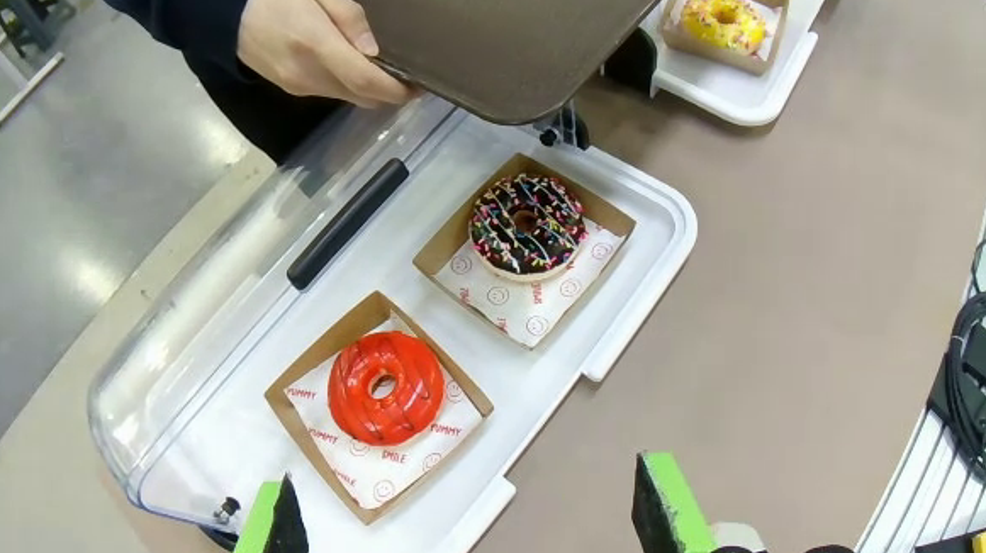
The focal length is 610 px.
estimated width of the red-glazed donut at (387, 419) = 9.1 cm
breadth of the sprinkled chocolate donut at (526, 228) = 9.2 cm
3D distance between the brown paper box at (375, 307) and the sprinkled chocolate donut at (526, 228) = 13.9 cm
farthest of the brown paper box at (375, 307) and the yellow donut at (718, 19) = the yellow donut
